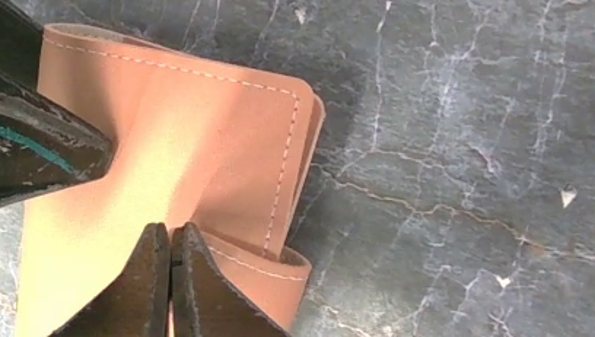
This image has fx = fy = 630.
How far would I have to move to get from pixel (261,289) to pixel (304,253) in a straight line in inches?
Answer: 0.8
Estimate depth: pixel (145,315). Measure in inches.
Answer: 3.5
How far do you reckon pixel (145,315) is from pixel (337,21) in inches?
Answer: 3.6
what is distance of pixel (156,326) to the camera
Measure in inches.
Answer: 3.4
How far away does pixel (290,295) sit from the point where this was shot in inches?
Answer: 6.2
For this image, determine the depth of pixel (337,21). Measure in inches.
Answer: 6.1
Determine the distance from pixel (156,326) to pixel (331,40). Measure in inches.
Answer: 3.6
